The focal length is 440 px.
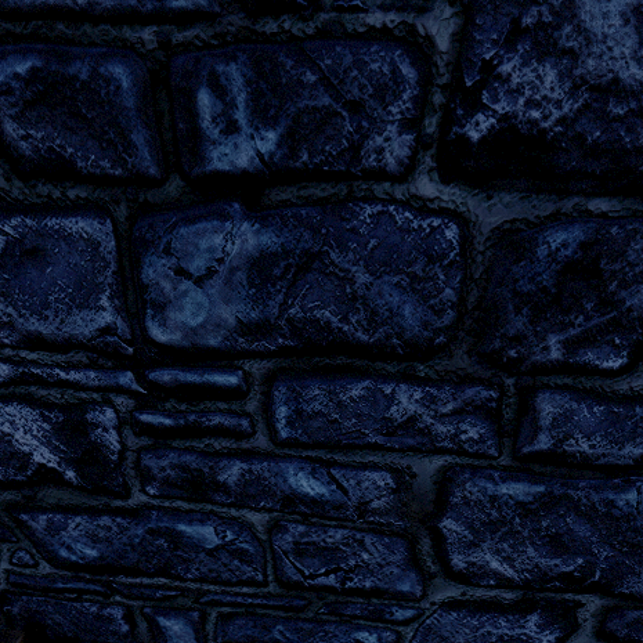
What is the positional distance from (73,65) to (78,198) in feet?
1.25

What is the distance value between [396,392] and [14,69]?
157cm

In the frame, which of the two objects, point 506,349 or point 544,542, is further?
point 544,542

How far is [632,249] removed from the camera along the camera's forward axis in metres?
1.34

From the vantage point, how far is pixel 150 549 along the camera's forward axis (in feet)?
7.58

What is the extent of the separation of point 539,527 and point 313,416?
1.15 metres

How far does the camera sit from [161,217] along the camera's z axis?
1.43 meters

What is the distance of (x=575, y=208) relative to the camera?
50.9 inches

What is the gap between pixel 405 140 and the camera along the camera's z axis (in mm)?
1248

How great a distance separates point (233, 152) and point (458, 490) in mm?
1600

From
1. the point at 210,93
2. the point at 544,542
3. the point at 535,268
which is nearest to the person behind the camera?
the point at 210,93

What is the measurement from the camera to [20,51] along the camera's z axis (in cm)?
123

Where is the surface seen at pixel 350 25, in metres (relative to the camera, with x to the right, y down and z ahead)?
(0.07, -0.76, 1.13)

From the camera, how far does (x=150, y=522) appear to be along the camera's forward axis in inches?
86.5

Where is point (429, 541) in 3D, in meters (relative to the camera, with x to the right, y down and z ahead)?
(0.51, 1.03, 2.07)

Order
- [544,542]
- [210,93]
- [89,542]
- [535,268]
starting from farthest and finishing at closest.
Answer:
1. [89,542]
2. [544,542]
3. [535,268]
4. [210,93]

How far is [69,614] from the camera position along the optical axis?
2713 millimetres

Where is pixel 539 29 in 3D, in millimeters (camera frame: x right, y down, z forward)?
(544, -726, 1096)

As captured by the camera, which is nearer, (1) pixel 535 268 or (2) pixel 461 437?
(1) pixel 535 268

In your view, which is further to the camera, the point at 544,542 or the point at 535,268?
the point at 544,542

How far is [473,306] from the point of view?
1.47m

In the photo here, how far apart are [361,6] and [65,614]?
137 inches

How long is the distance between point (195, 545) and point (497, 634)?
66.5 inches
